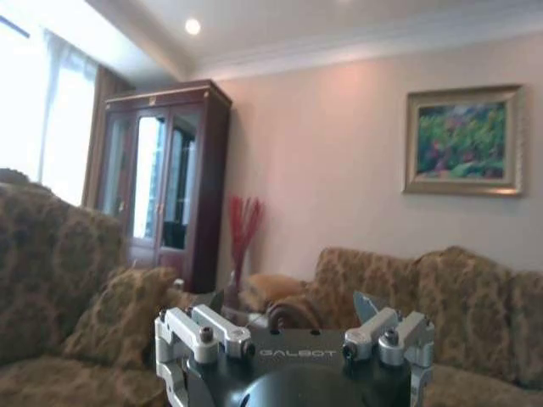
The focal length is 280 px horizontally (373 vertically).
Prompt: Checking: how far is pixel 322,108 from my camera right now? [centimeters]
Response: 269.2

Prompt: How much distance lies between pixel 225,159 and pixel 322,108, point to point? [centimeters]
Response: 112.1

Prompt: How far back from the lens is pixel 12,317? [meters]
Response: 1.096

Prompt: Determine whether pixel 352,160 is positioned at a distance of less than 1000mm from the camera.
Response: No.

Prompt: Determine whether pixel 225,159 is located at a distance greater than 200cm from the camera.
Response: Yes.

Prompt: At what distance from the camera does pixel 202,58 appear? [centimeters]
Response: 333.7

